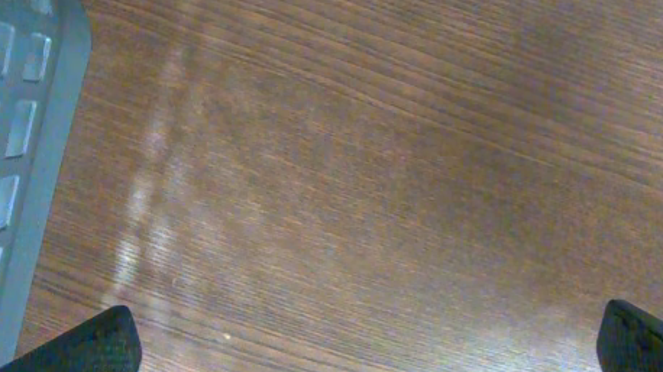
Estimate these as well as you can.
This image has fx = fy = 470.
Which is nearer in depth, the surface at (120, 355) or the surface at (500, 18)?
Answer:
The surface at (120, 355)
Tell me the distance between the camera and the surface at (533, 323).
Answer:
25.0 cm
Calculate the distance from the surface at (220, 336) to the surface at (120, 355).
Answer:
19.5 cm
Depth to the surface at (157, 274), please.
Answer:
28.2 cm
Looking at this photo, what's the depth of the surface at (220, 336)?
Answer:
28.0 cm
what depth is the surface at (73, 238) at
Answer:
28.8 cm
